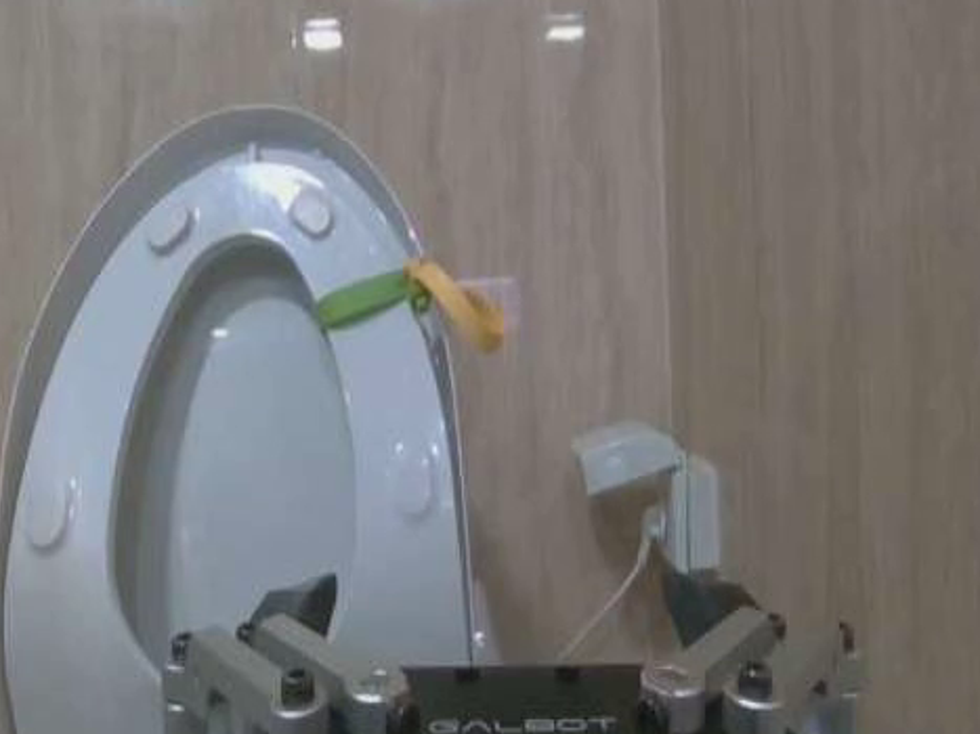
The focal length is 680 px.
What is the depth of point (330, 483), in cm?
62.0
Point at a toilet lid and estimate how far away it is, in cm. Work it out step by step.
Position in the image: (198, 437)
Edge pixels: (3, 474), (456, 434)
Span in pixels = sqrt((456 - 3)^2 + (474 - 434)^2) = 455 px
Actual span: about 37.8 cm
Depth = focal length * actual span / span in pixels = 680 * 37.8 / 455 = 56.5 cm
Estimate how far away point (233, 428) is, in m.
0.626
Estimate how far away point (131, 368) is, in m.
0.581
